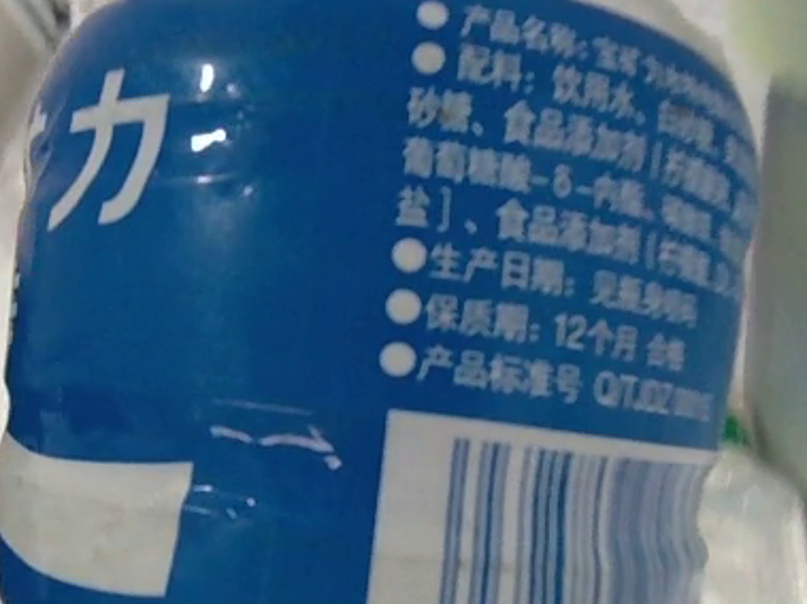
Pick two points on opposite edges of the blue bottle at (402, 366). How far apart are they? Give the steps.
Real size ≈ 6.3 cm
Edge pixels: (8, 349), (731, 381)
Size in the image = √((731 − 8)² + (381 − 349)²) = 724 px
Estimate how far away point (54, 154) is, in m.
0.071
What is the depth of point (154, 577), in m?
0.061
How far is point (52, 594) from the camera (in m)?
0.066
